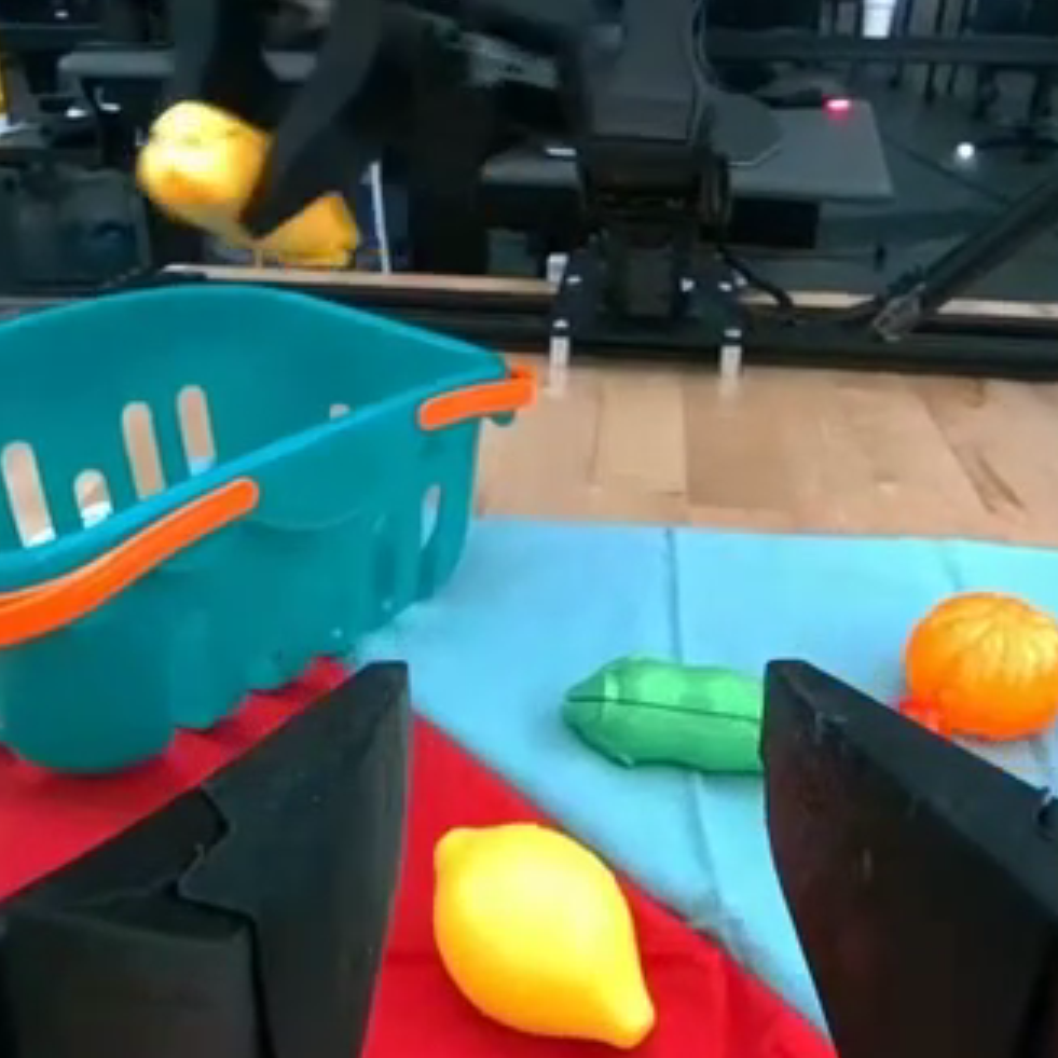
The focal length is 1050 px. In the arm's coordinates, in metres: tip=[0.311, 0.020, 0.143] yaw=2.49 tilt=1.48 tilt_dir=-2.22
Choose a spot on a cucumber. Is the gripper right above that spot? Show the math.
Cucumber: pixel (661, 713)
Going straight down, the gripper lands: below the picture
Gap right in the picture ≈ 0.042 m
Gap up in the picture ≈ 0.172 m
Picture right, in the arm's axes = (cos(yaw), sin(yaw)) = (cos(2.49), sin(2.49)) = (-0.795, 0.606)
Picture up, in the arm's axes = (-sin(yaw), cos(yaw)) = (-0.606, -0.795)
Move = gap right · picture right + gap up · picture up = 0.042 · (-0.795, 0.606) + 0.172 · (-0.606, -0.795) = (-0.138, -0.111) m
Goal = tip + move = (0.311, 0.020) + (-0.138, -0.111) = (0.173, -0.091) m
Length of the move = √((-0.138)² + (-0.111)²) = 0.177 m
Lined up (within 0.02 m)? 0.177 ≥ 0.02, so no
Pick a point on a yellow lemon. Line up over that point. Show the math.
Yellow lemon: pixel (208, 150)
Going straight down, the gripper lands: below the picture
Gap right in the picture ≈ -0.095 m
Gap up in the picture ≈ 0.228 m
Picture right, in the arm's axes = (cos(yaw), sin(yaw)) = (cos(2.49), sin(2.49)) = (-0.795, 0.606)
Picture up, in the arm's axes = (-sin(yaw), cos(yaw)) = (-0.606, -0.795)
Move = gap right · picture right + gap up · picture up = -0.095 · (-0.795, 0.606) + 0.228 · (-0.606, -0.795) = (-0.063, -0.239) m
Goal = tip + move = (0.311, 0.020) + (-0.063, -0.239) = (0.248, -0.219) m
Length of the move = √((-0.063)² + (-0.239)²) = 0.247 m
Lined up before the move (within 0.02 m)? 0.247 ≥ 0.02, so no
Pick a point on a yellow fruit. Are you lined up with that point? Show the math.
Yellow fruit: pixel (532, 910)
Going straight down, the gripper lands: below the picture
Gap right in the picture ≈ 0.001 m
Gap up in the picture ≈ 0.083 m
Picture right, in the arm's axes = (cos(yaw), sin(yaw)) = (cos(2.49), sin(2.49)) = (-0.795, 0.606)
Picture up, in the arm's axes = (-sin(yaw), cos(yaw)) = (-0.606, -0.795)
Move = gap right · picture right + gap up · picture up = 0.001 · (-0.795, 0.606) + 0.083 · (-0.606, -0.795) = (-0.051, -0.065) m
Goal = tip + move = (0.311, 0.020) + (-0.051, -0.065) = (0.260, -0.045) m
Length of the move = √((-0.051)² + (-0.065)²) = 0.083 m
Lined up (within 0.02 m)? 0.083 ≥ 0.02, so no
